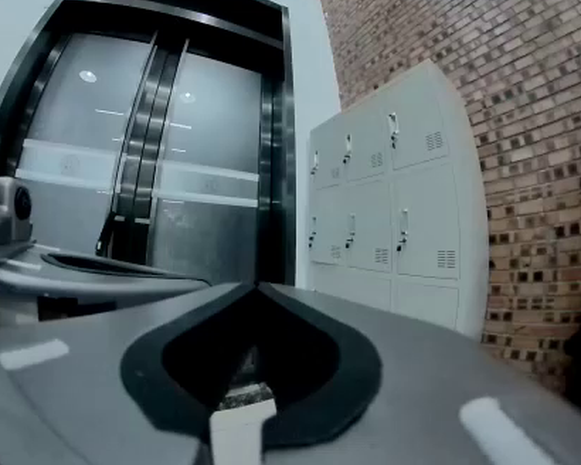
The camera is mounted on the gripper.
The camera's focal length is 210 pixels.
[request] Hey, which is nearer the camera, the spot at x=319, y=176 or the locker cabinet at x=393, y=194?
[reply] the locker cabinet at x=393, y=194
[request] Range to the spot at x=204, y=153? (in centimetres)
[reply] 127.0 centimetres
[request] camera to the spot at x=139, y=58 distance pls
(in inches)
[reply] 36.6 inches
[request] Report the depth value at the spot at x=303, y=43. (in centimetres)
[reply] 148.5 centimetres
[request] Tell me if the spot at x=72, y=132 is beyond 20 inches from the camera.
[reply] yes
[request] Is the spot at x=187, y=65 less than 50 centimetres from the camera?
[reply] no
